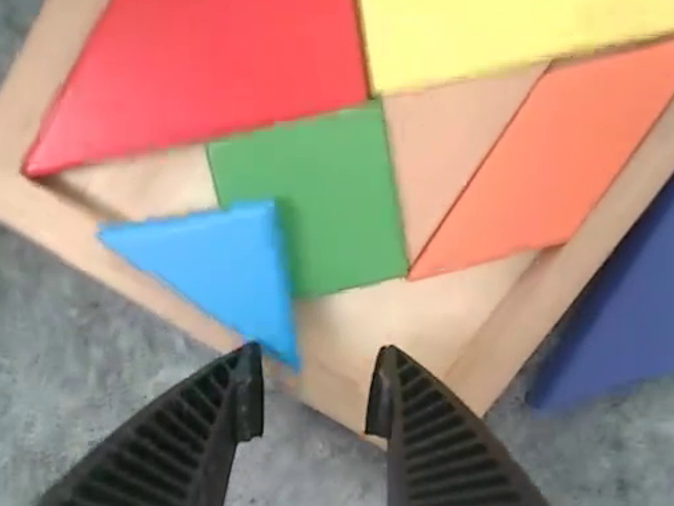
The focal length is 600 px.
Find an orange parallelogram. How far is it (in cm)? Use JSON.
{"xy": [562, 151], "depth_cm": 12.7}
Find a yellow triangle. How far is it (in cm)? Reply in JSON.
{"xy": [496, 5], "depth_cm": 12.0}
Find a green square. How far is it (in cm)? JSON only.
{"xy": [309, 196], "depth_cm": 12.5}
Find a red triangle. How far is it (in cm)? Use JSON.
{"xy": [231, 44], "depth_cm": 11.6}
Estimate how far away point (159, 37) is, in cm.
11.5
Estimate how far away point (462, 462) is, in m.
0.093
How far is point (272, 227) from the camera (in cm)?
12.2
